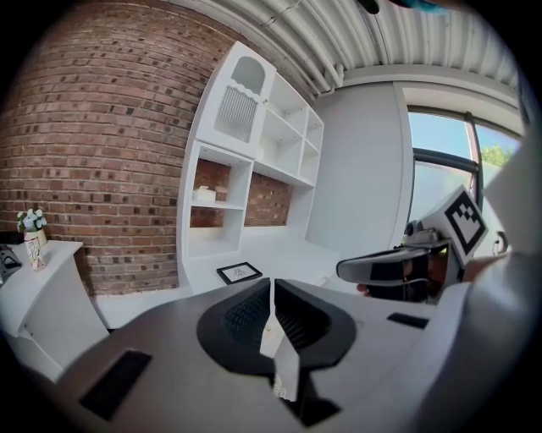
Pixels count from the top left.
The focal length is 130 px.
The distance between the lens and the surface at (247,194) is 637 mm.
The surface at (330,123) and the surface at (220,189) are 1550 mm apart.
The distance of the surface at (362,174) from the surface at (251,265) is about 1326 mm.
The surface at (362,174) lies at roughly 1099 mm from the camera.
The actual distance between the surface at (254,188) and the surface at (223,107) is close to 658 mm.
From the viewpoint of this photo, the surface at (254,188) is 1051 mm away.
The distance between the lens and the surface at (223,107) is 441 mm.
The scene depth at the surface at (220,189) is 846 mm.
